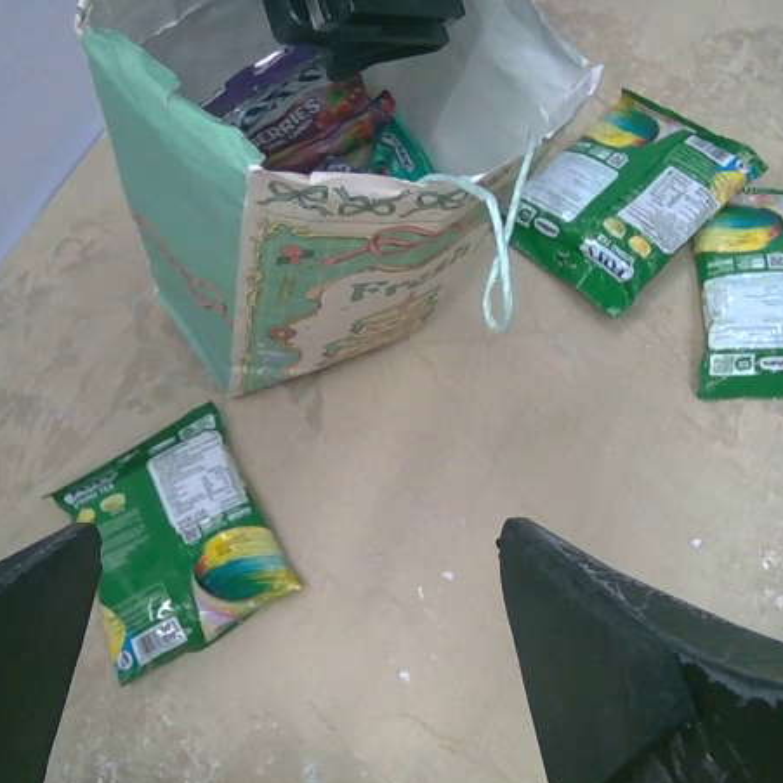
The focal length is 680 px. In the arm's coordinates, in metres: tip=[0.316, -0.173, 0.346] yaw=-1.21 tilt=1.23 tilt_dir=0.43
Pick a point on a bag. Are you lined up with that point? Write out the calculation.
Bag: pixel (289, 273)
Spot straight below the gripper: (400, 649)
Offset right in the picture ≈ -0.041 m
Offset up in the picture ≈ 0.178 m
Picture right, in the arm's axes = (cos(yaw), sin(yaw)) = (cos(-1.21), sin(-1.21)) = (0.353, -0.936)
Picture up, in the arm's axes = (-sin(yaw), cos(yaw)) = (0.936, 0.353)
Move = offset right × picture right + offset up × picture up = -0.041 × (0.353, -0.936) + 0.178 × (0.936, 0.353) = (0.152, 0.101) m
New position = tip + move = (0.316, -0.173) + (0.152, 0.101) = (0.468, -0.072) m
Length of the move = √(0.152² + 0.101²) = 0.182 m
Lined up (within 0.02 m)? 0.182 ≥ 0.02, so no
